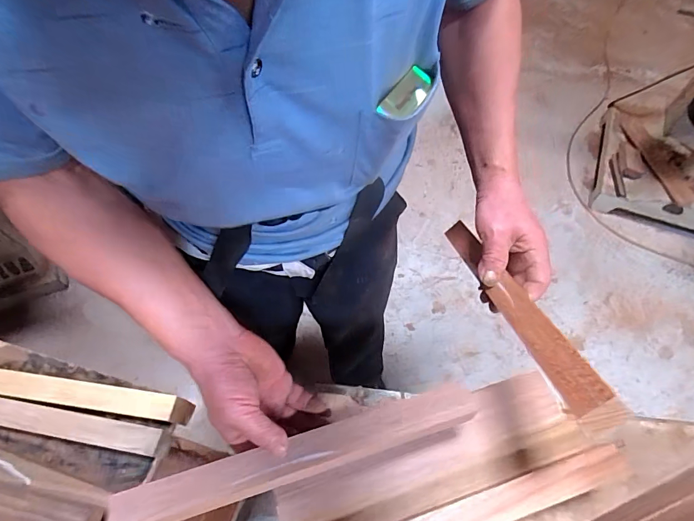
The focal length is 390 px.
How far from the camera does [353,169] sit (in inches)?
12.98

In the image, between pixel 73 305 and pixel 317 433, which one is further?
pixel 73 305

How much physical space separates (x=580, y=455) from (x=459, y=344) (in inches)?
35.06

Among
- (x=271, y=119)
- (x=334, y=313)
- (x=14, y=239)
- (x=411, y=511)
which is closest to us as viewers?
(x=271, y=119)

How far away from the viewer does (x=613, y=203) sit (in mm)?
1524

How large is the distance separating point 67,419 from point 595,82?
7.860 ft

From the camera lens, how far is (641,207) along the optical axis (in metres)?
1.47

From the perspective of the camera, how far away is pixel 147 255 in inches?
14.16

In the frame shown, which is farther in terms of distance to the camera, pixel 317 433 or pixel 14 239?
pixel 14 239

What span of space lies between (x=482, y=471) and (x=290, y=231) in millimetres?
321

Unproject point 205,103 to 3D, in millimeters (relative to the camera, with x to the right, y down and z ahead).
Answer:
(-84, -94, 232)

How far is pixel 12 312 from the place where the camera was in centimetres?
126.2

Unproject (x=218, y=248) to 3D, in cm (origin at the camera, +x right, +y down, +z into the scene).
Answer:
(-12.4, -1.2, 37.6)

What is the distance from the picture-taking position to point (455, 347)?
1274 mm

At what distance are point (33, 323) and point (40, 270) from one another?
18.6 centimetres

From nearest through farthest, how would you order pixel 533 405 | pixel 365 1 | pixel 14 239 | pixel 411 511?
pixel 365 1 < pixel 411 511 < pixel 533 405 < pixel 14 239

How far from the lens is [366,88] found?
0.26m

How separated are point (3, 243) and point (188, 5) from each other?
150.6 cm

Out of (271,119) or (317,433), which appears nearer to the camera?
(271,119)

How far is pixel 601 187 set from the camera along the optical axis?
4.931 feet

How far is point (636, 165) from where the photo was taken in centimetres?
150.5

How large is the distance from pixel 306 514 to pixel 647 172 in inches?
67.04

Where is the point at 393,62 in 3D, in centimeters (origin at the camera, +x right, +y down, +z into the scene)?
(3.2, -13.4, 26.4)
